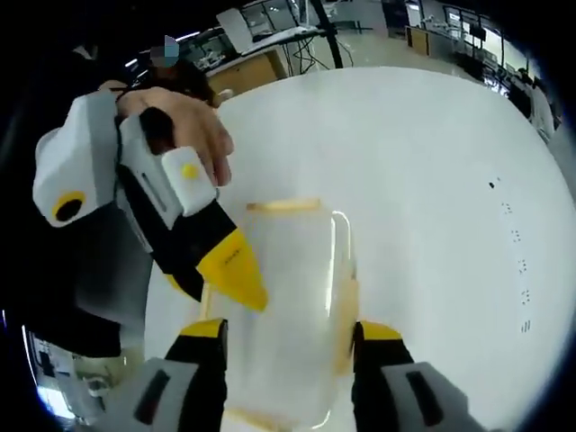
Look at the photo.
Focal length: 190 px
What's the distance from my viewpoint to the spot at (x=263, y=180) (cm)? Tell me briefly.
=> In camera coordinates, the spot at (x=263, y=180) has a depth of 27.5 centimeters.
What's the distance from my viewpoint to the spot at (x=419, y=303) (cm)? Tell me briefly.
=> In camera coordinates, the spot at (x=419, y=303) has a depth of 14.5 centimeters.
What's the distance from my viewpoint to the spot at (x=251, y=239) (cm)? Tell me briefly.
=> In camera coordinates, the spot at (x=251, y=239) has a depth of 23.8 centimeters.
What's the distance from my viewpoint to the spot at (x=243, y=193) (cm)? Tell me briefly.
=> In camera coordinates, the spot at (x=243, y=193) has a depth of 27.8 centimeters.
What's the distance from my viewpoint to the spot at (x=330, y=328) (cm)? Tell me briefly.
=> In camera coordinates, the spot at (x=330, y=328) has a depth of 16.6 centimeters.
